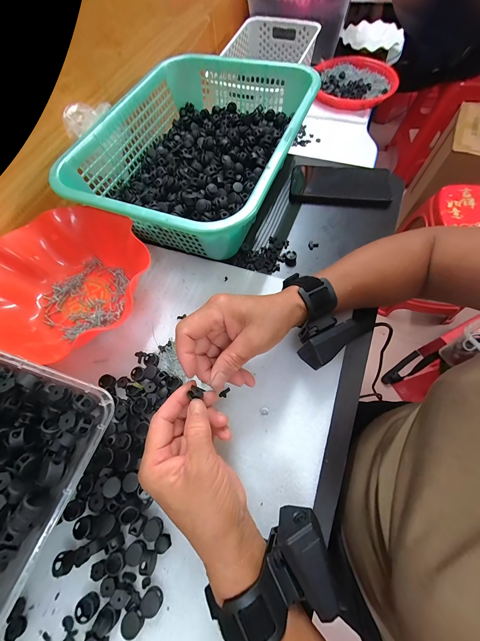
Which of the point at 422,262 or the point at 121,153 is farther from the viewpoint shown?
the point at 121,153

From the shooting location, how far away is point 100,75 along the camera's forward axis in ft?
2.72

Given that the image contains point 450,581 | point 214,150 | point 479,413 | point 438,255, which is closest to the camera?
point 450,581

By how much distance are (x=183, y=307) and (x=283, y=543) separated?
0.27 m

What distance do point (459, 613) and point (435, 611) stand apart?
1.6cm

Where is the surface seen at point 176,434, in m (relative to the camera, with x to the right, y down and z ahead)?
(-0.057, 0.102, 0.222)

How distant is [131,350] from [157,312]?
6.0cm

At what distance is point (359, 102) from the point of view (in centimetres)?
65.5

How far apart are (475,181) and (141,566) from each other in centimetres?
154.9

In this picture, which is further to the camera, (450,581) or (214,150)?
(214,150)

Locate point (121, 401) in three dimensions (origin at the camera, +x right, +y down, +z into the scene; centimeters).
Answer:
(-13.7, 9.4, 28.8)

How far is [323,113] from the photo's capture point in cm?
67.2

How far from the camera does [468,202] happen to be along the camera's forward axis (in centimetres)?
85.0

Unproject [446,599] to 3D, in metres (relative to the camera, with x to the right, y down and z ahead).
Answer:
(0.132, 0.179, 0.160)

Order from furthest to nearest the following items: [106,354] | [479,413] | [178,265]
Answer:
1. [178,265]
2. [106,354]
3. [479,413]

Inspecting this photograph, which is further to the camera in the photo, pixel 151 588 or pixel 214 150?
pixel 214 150

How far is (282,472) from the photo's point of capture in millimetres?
253

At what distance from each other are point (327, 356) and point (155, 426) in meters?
0.17

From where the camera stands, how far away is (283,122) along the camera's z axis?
1.446 feet

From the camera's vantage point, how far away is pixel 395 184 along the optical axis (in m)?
0.41

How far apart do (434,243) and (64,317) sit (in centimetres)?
47.2

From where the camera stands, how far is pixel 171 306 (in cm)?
34.3

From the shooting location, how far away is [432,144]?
5.205 ft
